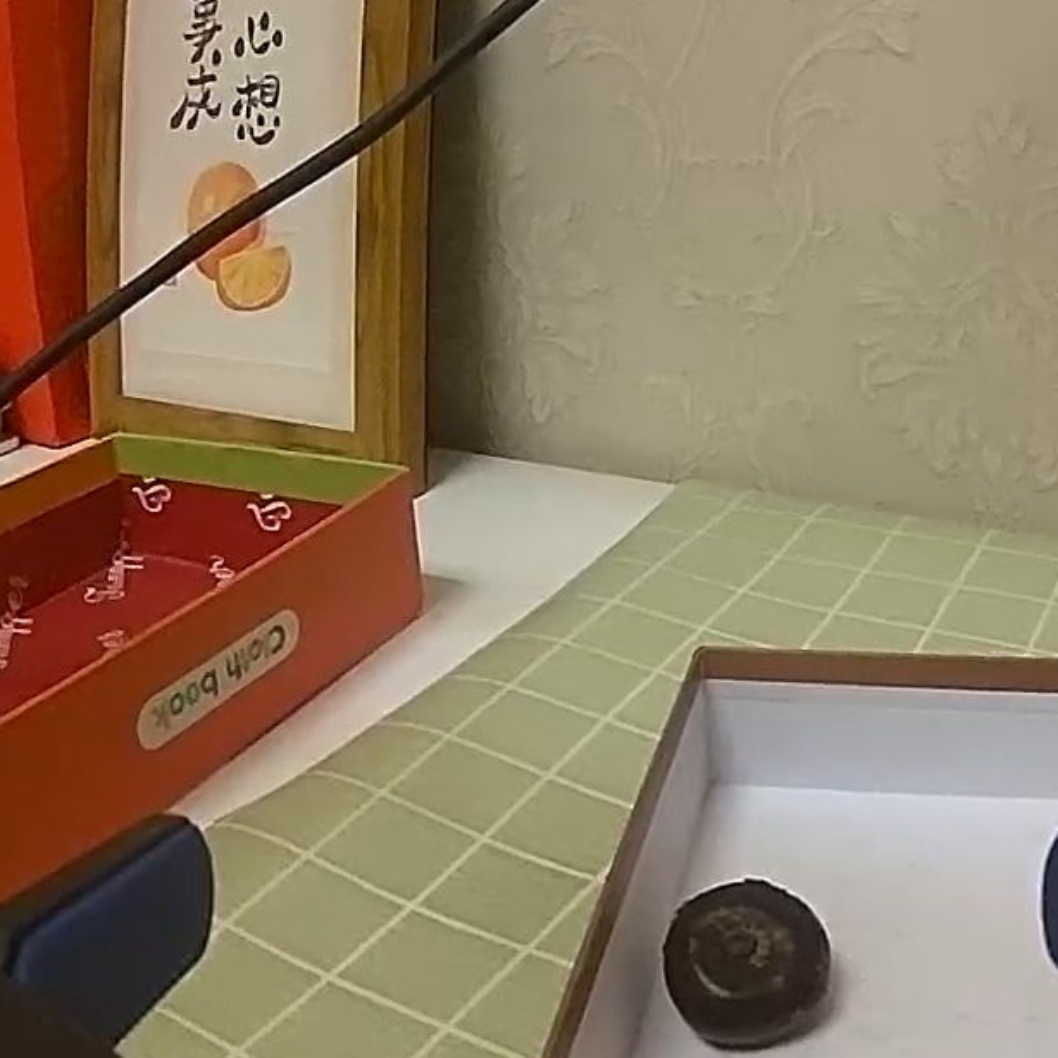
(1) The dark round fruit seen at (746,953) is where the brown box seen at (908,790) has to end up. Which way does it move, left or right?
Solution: left
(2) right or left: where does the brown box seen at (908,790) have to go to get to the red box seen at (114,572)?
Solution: left
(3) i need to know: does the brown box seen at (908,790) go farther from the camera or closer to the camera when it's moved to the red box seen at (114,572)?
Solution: farther
